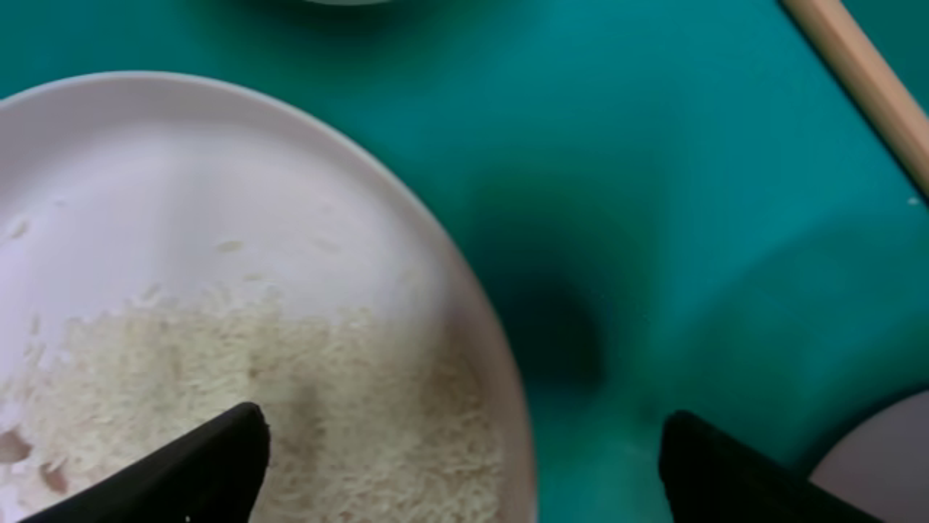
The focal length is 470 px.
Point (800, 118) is 0 cm above the table.
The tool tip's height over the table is 3 cm.
